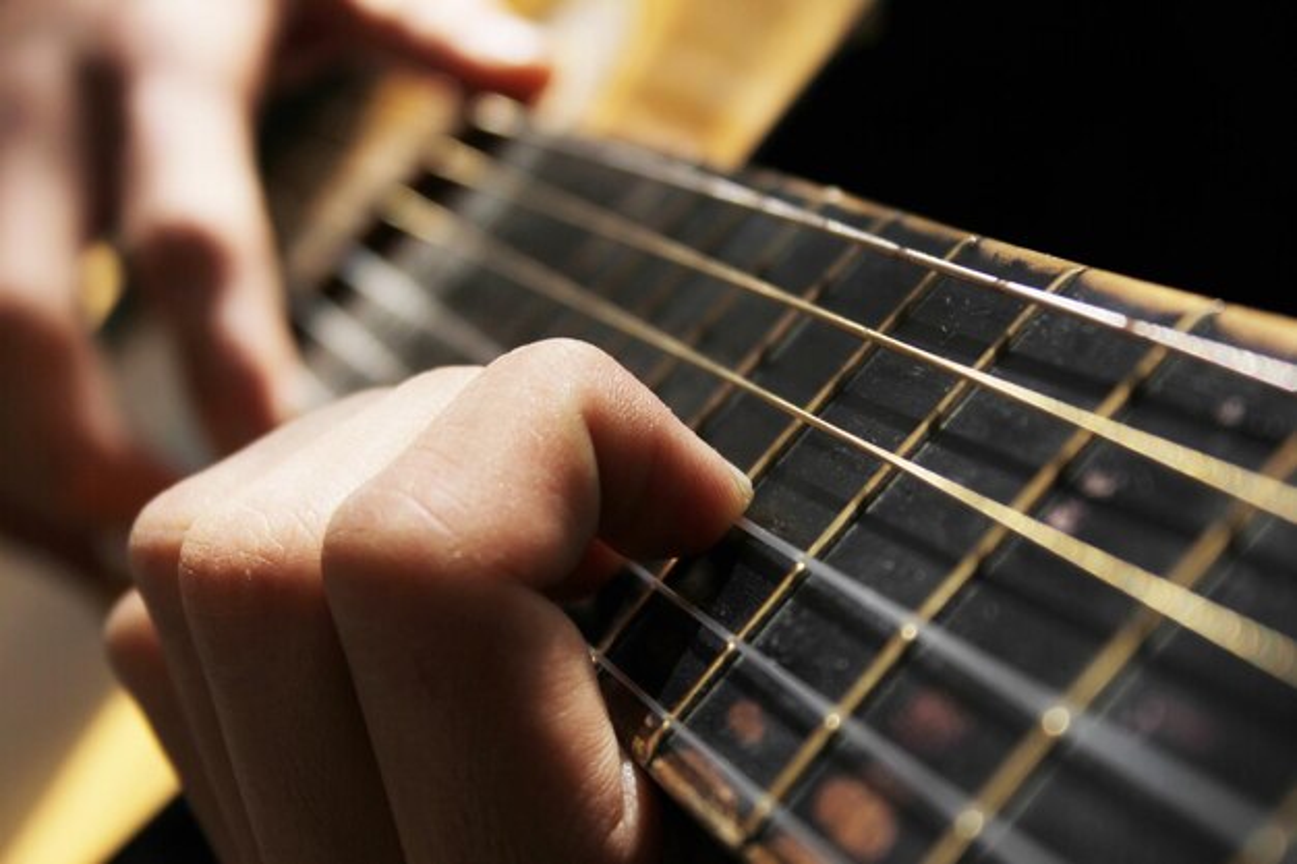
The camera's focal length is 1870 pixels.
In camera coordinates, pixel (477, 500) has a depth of 5.8 inches.
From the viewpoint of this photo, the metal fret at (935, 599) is 5.7 inches away.
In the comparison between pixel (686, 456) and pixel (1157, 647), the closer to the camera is pixel (1157, 647).
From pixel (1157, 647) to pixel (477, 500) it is 2.1 inches.
